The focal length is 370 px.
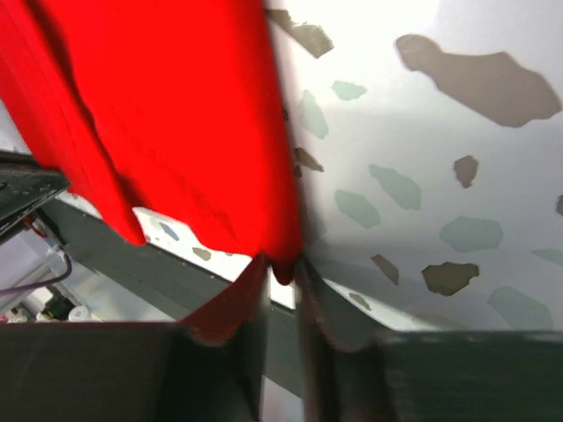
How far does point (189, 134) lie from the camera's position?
0.425ft

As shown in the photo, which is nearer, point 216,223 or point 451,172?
point 451,172

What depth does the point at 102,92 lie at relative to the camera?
147 mm

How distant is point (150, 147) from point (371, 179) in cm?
9.7

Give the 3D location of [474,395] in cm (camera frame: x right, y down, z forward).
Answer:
(1.6, 1.5, 2.9)

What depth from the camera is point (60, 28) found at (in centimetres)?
13.7

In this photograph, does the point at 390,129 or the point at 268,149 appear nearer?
the point at 390,129

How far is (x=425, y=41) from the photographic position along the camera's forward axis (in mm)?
68

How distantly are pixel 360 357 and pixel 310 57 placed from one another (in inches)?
2.71

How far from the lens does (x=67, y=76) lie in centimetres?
15.6

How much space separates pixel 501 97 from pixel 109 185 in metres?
0.181

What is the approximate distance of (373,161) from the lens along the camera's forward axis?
0.309 feet

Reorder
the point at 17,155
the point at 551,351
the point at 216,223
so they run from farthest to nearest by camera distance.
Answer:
the point at 17,155 > the point at 216,223 > the point at 551,351

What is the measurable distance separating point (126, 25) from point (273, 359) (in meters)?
0.211

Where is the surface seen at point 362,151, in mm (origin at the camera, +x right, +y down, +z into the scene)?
(21, -15, 94)

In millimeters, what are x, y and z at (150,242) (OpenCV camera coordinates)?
(-91, 22, 255)

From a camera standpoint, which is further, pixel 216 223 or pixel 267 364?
pixel 267 364

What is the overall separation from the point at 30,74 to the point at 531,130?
0.689 feet

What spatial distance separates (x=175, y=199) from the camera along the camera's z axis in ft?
0.542

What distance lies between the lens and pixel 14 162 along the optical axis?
0.751ft

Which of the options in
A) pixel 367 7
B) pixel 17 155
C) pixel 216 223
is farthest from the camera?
pixel 17 155

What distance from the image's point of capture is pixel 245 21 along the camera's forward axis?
0.280 ft

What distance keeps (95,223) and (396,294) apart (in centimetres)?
26.7
